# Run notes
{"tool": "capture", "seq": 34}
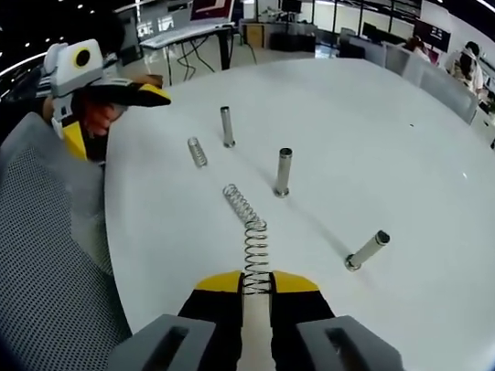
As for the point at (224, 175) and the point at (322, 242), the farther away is the point at (224, 175).
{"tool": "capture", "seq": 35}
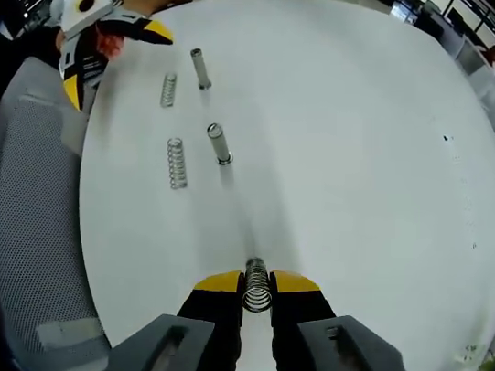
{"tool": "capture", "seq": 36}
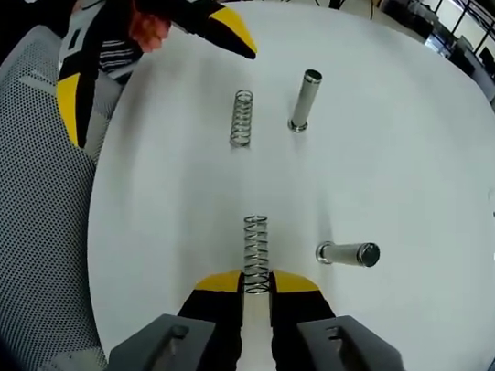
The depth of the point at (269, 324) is 108 millimetres.
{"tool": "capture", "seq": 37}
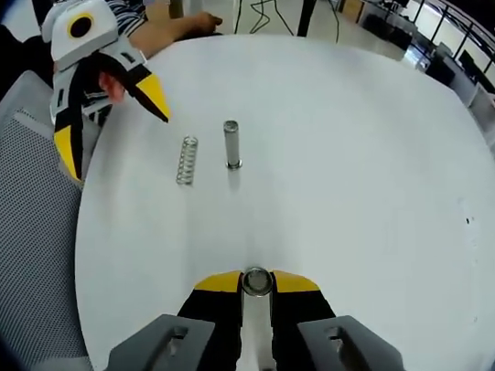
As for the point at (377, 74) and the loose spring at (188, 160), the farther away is the point at (377, 74).
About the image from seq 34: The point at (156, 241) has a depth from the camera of 180 millimetres.
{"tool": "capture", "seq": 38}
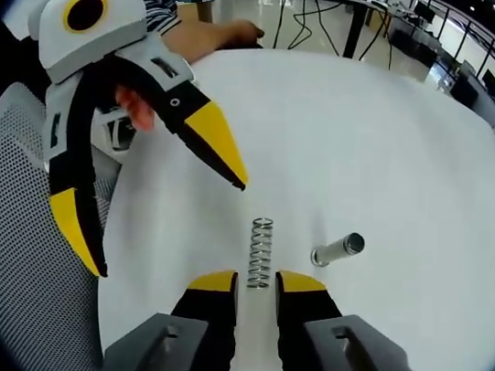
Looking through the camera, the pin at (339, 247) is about 91 millimetres away.
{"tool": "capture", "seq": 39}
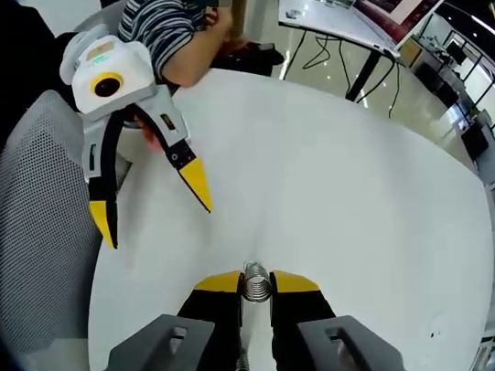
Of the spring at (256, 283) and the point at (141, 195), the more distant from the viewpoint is the point at (141, 195).
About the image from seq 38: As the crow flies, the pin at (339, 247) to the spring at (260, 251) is 61 millimetres.
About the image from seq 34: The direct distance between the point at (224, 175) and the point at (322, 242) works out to 136 millimetres.
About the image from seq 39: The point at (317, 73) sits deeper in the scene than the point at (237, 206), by 1187 millimetres.
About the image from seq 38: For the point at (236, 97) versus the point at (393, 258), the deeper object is the point at (236, 97).
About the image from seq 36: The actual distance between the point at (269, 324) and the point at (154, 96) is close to 236 millimetres.
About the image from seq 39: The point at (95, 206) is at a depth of 139 millimetres.
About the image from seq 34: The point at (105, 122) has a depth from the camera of 213 millimetres.
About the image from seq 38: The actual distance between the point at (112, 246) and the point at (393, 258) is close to 253 millimetres.
